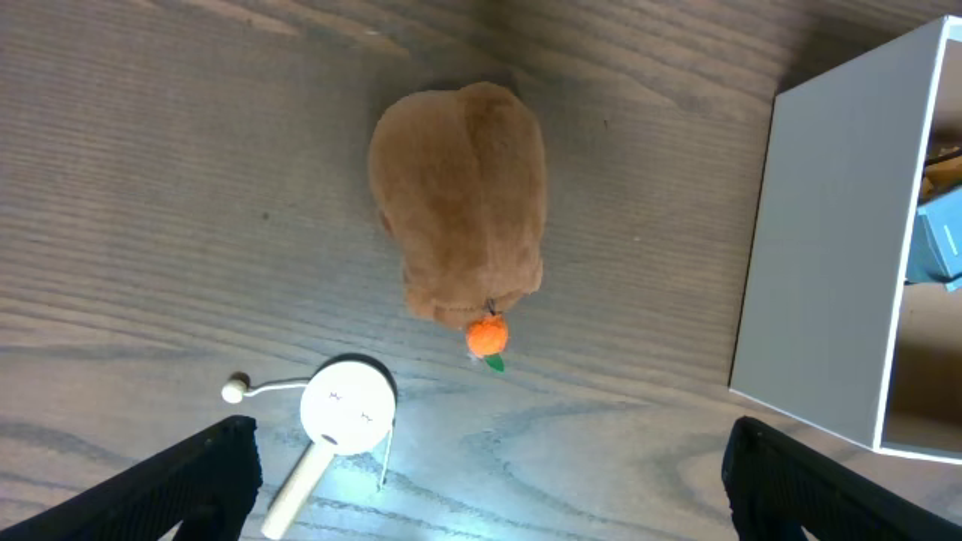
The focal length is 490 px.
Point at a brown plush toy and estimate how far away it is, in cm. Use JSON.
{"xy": [459, 203], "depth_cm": 19.9}
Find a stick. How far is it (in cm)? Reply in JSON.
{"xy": [346, 406], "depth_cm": 26.8}
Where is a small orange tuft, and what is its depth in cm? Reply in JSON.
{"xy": [486, 337], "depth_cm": 23.5}
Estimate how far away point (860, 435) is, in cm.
20.7
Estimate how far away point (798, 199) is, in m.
0.268
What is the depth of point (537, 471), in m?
0.289
